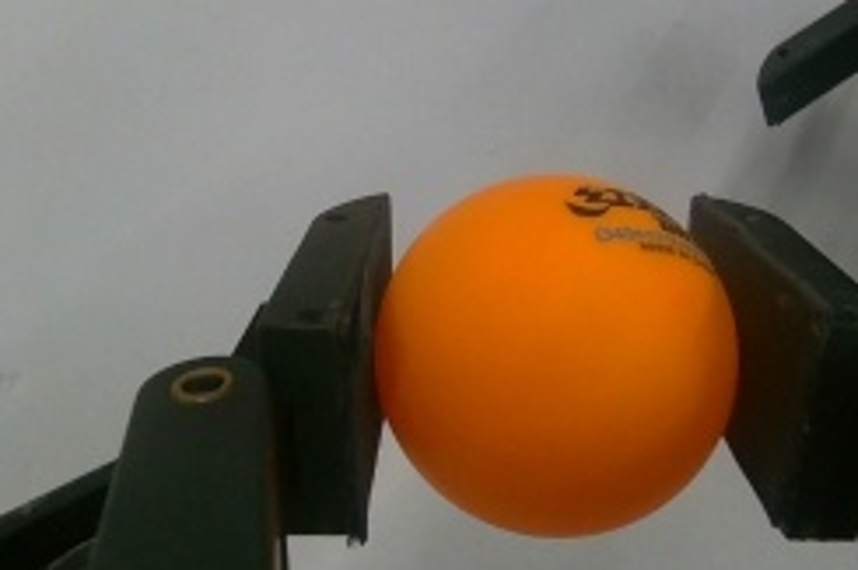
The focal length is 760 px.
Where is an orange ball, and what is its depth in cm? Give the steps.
Pixel: (558, 326)
Edges: (429, 229), (684, 483)
Size in the image = sqrt((684 - 429)**2 + (483 - 229)**2) = 360 px
Real size ~ 4.0 cm
Distance from the camera = focal length * real size / size in the image = 760 * 4.0 / 360 = 8.4 cm
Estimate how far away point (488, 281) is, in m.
0.081
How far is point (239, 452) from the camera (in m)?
0.063
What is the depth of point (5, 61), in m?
0.209
